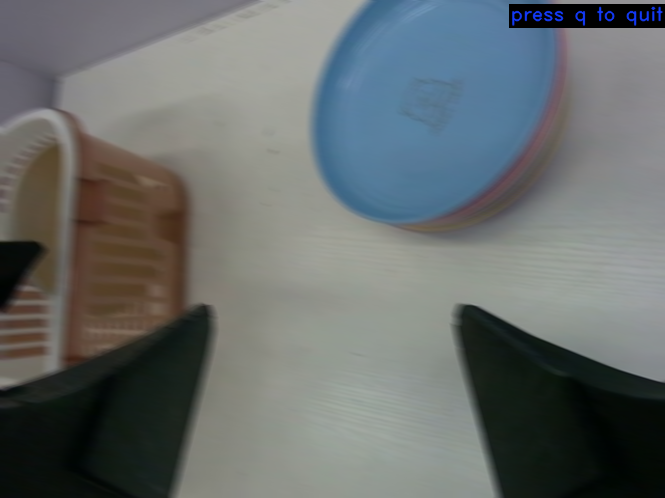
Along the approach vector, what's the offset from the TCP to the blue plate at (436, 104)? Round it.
The blue plate at (436, 104): 8 inches.

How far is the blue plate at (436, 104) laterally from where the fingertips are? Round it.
My estimate is 3 inches to the right.

